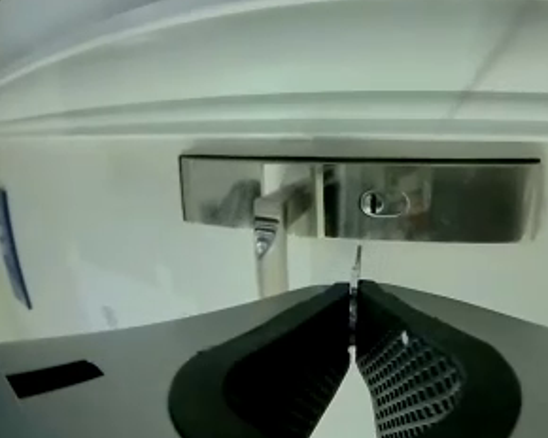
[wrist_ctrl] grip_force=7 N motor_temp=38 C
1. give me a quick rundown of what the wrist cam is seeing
The view shows a white door-like surface with a shiny plate carrying a lever handle and a lock. In the foreground, black gripper fingers hold what looks like a key near the lock. A dark blue strip is partly visible at the left edge.
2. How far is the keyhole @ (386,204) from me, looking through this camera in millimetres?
roughly 213 millimeters
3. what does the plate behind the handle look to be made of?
It looks like shiny metal, probably steel.
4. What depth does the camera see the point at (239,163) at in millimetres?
roughly 262 millimeters
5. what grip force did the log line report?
The log reported a grip force of 7 N.
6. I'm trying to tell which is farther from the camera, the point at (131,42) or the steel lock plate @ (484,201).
the point at (131,42)
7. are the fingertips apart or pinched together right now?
They're pinched together at the tips around a thin object.
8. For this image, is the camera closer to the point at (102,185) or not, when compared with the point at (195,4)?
nope
